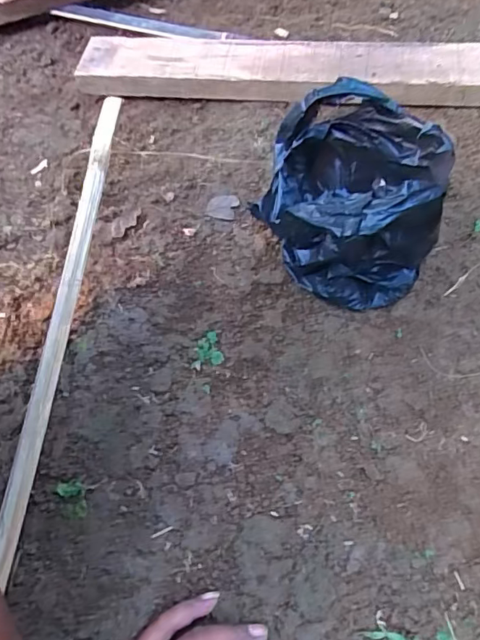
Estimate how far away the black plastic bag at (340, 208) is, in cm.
47.8
